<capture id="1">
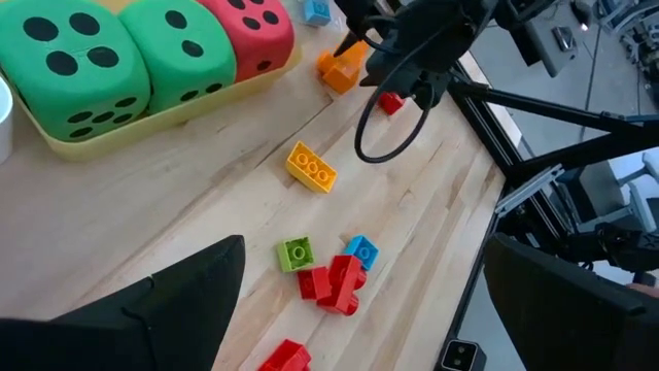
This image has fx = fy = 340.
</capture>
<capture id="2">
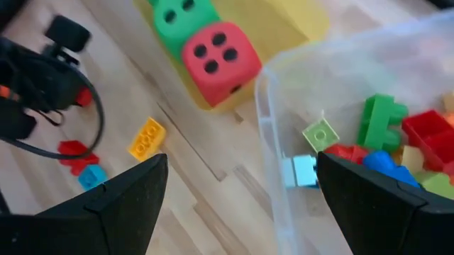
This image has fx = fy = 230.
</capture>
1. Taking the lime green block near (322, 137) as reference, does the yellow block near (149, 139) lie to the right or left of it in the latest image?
left
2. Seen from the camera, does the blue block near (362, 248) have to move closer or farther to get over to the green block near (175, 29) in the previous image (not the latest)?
closer
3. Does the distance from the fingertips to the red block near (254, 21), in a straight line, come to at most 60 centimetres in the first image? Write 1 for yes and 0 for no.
1
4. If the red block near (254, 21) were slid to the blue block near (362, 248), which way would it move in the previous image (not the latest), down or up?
down
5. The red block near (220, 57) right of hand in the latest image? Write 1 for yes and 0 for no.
0
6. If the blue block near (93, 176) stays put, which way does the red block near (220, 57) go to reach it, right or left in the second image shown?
left
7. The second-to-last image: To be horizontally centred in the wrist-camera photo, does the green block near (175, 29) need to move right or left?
right
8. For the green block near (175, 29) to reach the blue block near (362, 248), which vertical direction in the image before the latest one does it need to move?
down
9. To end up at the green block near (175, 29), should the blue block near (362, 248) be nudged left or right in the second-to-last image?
left
